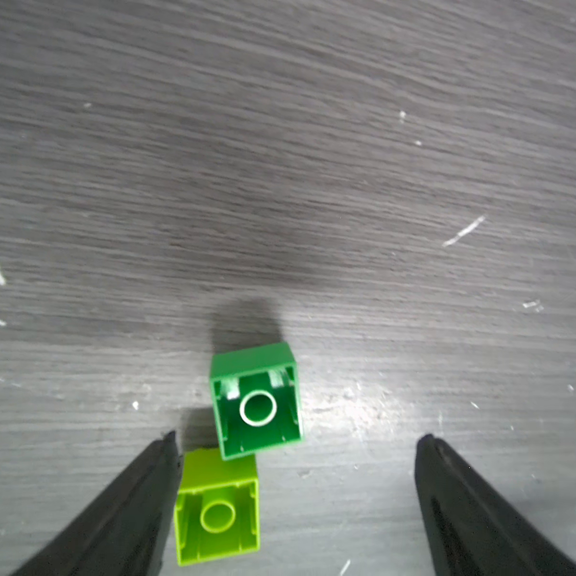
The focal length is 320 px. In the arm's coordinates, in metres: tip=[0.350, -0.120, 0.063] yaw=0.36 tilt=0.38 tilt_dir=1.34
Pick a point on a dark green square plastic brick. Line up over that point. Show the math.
Dark green square plastic brick: at (256, 399)
Spot straight below the gripper: (274, 406)
Gap right in the image ≈ -0.007 m
Gap up in the image ≈ 0.002 m
Image right, in the arm's axes = (cos(yaw), sin(yaw)) = (cos(0.36), sin(0.36)) = (0.936, 0.352)
Image up, in the arm's axes = (-sin(yaw), cos(yaw)) = (-0.352, 0.936)
Move = gap right · image right + gap up · image up = -0.007 · (0.936, 0.352) + 0.002 · (-0.352, 0.936) = (-0.007, -0.001) m
New position = tip + move = (0.350, -0.120) + (-0.007, -0.001) = (0.343, -0.121) m
Length of the move = √((-0.007)² + (-0.001)²) = 0.007 m
Lined up before moving (within 0.02 m)? 0.007 < 0.02, so yes
